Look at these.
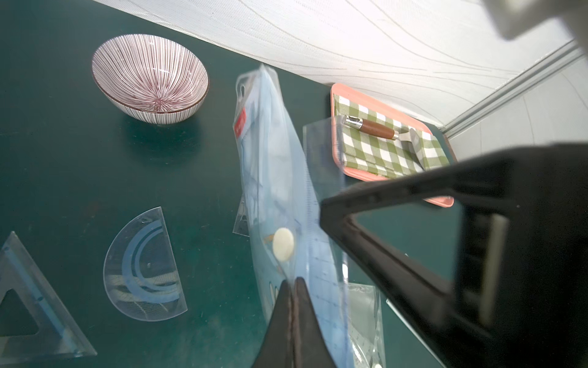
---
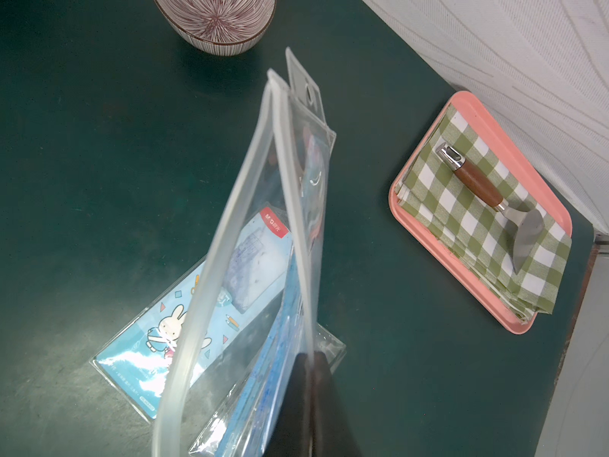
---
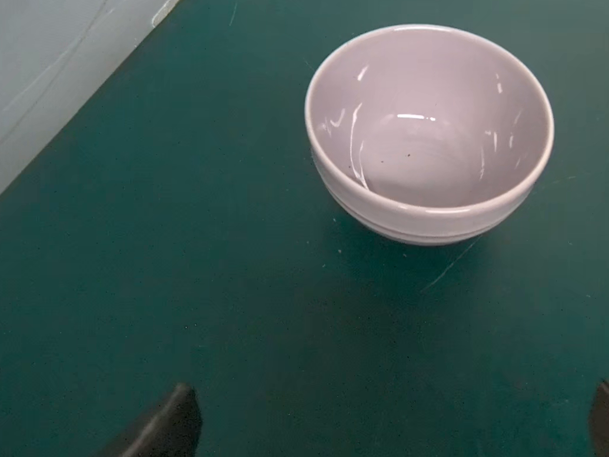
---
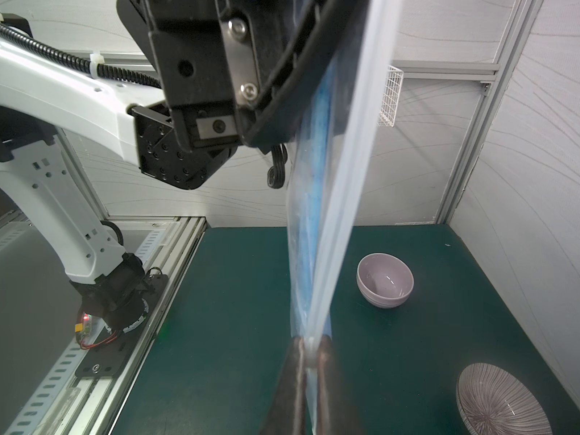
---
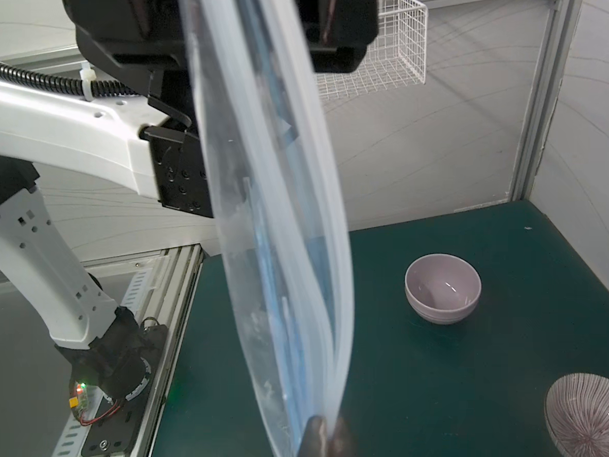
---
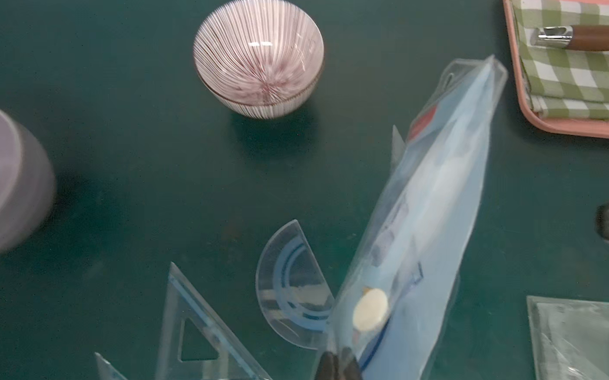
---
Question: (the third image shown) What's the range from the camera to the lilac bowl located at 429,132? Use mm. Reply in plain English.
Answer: Depth: 221 millimeters.

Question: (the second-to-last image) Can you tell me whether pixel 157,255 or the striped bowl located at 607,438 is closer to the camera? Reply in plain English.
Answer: Pretty sure it's the striped bowl located at 607,438.

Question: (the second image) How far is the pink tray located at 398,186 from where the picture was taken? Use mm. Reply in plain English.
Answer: About 343 millimeters from the camera.

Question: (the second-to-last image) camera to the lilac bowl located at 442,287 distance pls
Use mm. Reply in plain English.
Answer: Depth: 588 millimeters.

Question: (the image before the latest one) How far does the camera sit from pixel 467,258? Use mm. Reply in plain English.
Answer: Pixel 467,258 sits about 657 millimeters away.

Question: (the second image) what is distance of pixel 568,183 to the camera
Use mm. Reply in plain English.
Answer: Close to 442 millimeters.

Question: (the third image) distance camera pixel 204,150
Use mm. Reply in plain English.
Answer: 256 millimeters.

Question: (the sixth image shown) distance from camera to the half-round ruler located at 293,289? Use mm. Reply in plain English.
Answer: Looks like 246 millimeters.

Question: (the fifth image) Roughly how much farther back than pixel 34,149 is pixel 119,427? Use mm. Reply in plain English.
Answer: 235 millimeters more distance.

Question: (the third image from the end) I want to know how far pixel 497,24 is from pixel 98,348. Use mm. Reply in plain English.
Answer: I get 985 millimeters.

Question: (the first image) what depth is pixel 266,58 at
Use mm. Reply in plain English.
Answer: 410 millimeters or so.

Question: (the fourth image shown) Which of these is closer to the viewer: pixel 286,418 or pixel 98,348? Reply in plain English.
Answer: Pixel 286,418 is closest.

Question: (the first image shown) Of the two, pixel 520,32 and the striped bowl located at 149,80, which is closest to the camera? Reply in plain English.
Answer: The striped bowl located at 149,80.

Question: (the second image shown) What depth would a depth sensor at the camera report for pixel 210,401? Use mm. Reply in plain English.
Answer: I'd say 277 millimeters.

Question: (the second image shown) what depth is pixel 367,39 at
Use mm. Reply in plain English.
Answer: 352 millimeters from the camera.

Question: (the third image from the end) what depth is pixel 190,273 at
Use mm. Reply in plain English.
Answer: It's 606 millimeters away.

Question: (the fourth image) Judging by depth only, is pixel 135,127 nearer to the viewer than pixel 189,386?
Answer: Yes

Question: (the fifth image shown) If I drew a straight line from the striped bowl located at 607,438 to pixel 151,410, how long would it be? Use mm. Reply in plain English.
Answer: Straight line: 600 millimeters.

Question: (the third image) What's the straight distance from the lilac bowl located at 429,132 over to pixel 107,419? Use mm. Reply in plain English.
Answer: I'd say 198 millimeters.

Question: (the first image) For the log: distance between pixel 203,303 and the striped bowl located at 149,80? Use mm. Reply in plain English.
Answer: About 263 millimeters apart.

